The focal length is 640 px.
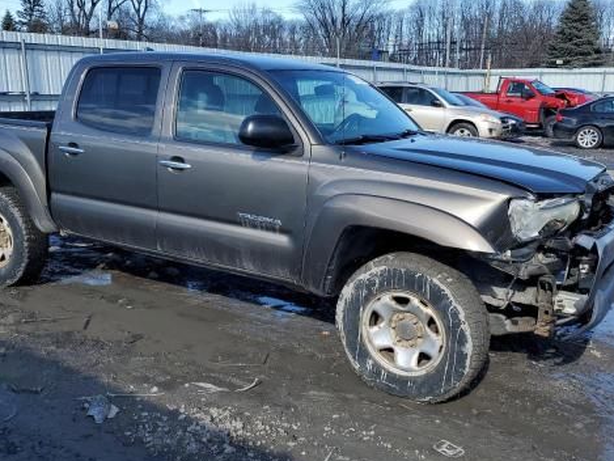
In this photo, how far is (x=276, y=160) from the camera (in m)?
3.99

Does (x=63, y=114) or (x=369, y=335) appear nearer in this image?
(x=369, y=335)

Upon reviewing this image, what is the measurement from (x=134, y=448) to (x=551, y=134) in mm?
18831

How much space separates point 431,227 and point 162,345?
2.11 m

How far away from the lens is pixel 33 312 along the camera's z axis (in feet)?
16.4

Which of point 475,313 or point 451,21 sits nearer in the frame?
point 475,313

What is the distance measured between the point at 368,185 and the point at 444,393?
1230mm

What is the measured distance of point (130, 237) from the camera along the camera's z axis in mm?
4742

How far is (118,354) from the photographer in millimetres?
4280

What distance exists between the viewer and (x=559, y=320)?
3.57 m

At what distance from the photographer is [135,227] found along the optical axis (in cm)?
467

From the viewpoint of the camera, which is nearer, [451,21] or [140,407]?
[140,407]

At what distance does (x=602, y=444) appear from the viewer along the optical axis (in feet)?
11.1

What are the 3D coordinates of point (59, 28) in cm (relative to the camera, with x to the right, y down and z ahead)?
(-2700, -2209, 6877)

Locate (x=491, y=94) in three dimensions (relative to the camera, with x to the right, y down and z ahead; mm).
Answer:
(6667, -4911, 23711)

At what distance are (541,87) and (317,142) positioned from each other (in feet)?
73.3

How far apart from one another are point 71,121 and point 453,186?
313 cm

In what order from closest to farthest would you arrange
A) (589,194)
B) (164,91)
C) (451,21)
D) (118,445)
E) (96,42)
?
(118,445) → (589,194) → (164,91) → (96,42) → (451,21)

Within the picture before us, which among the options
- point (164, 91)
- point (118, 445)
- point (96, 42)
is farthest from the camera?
point (96, 42)

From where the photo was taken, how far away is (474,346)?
3493mm

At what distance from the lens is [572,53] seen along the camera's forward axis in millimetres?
62410

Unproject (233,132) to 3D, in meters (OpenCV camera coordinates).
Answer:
(-0.49, -0.65, 4.25)

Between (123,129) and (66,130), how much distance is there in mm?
595
